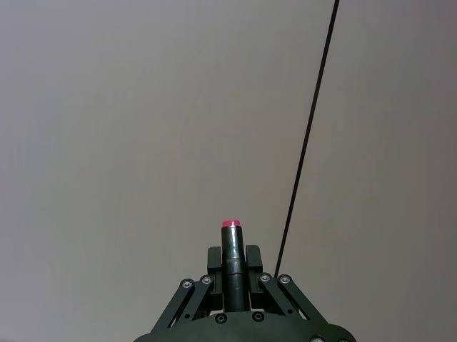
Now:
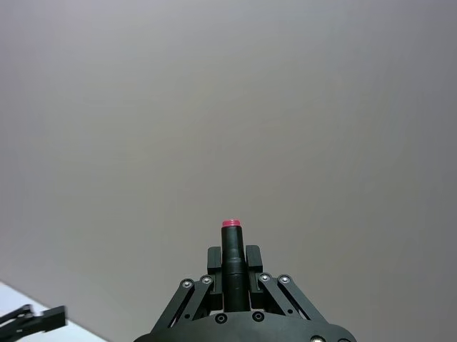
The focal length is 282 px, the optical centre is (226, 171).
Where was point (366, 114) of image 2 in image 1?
[171, 42]
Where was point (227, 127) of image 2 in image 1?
[22, 49]
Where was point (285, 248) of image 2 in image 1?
[106, 186]
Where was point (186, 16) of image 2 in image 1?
out of view
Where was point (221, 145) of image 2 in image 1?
[19, 72]
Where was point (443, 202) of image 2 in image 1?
[238, 130]
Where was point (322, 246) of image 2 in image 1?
[141, 180]
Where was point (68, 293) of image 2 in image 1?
out of view
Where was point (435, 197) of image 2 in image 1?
[232, 125]
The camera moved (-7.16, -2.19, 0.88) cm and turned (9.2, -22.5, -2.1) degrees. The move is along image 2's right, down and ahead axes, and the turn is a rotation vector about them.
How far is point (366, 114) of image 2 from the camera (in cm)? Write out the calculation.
Match in image 1: (171, 42)
Lens distortion: small
With the camera's turn undone = (171, 42) rotated by (-9.2, 22.5, 2.1) degrees = (287, 94)
Parallax in x = 287 - 366 = -79 px
Pixels from centre = 287 - 226 = 61 px
Depth = (focal length * move right - pixels from centre * move ahead) / parallax = (282 * (-7.16) - 61 * 0.88) / (-79) = (-2019.12 - 53.68) / (-79) = -2072.8 / (-79) = 26.2 cm
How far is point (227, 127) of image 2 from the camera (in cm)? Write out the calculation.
Match in image 1: (22, 49)
Lens distortion: small
With the camera's turn undone = (22, 49) rotated by (-9.2, 22.5, 2.1) degrees = (167, 111)
Parallax in x = 167 - 227 = -60 px
Pixels from centre = 167 - 226 = -59 px
Depth = (focal length * move right - pixels from centre * move ahead) / parallax = (282 * (-7.16) - (-59) * 0.88) / (-60) = (-2019.12 - (-51.92)) / (-60) = -1967.2 / (-60) = 32.8 cm
